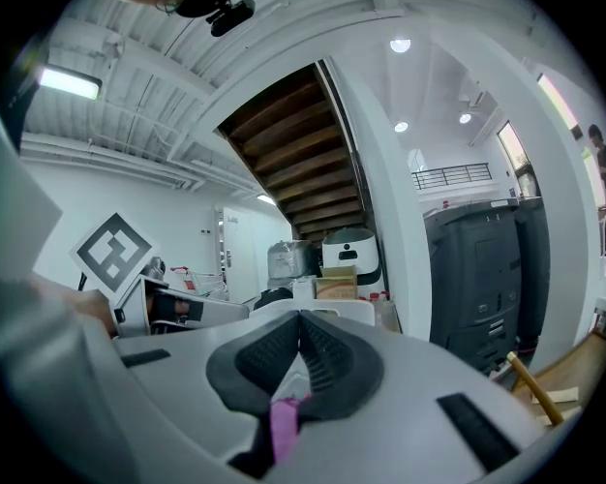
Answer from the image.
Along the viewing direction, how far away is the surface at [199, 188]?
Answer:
roughly 233 centimetres
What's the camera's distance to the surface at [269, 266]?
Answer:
roughly 175 centimetres
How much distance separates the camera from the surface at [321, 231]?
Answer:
roughly 259 centimetres
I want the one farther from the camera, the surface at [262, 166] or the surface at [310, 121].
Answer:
the surface at [262, 166]
